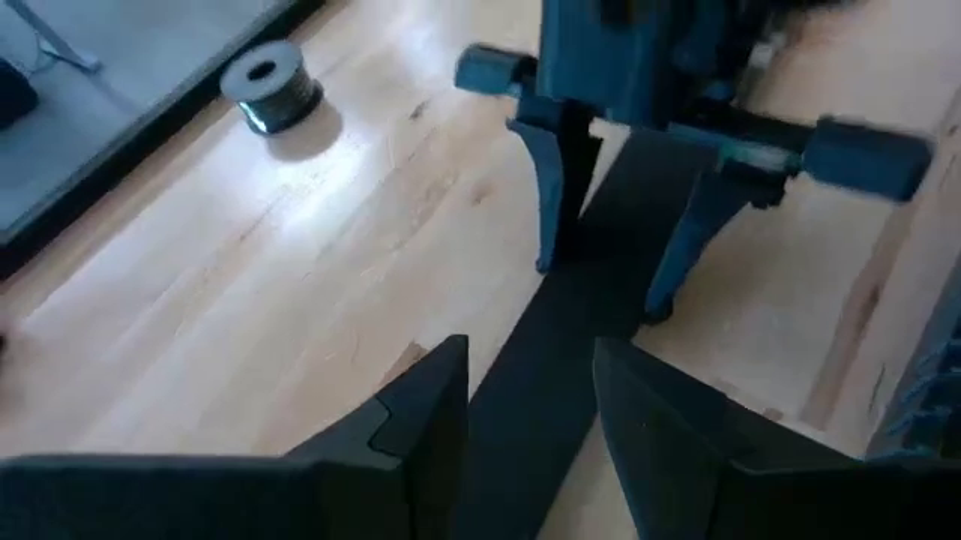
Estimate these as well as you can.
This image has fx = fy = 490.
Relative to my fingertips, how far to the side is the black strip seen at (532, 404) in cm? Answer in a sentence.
Measured left/right from the fingertips, the black strip seen at (532, 404) sits 1.1 cm right.
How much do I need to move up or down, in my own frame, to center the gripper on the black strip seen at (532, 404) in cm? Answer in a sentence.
For the arm to point straight at the black strip seen at (532, 404), its up/down shift in the gripper's own frame is 7.5 cm down.
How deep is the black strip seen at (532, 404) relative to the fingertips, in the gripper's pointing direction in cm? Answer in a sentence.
The forward offset of the black strip seen at (532, 404) from the gripper's fingertips along the approach axis is 8.9 cm.
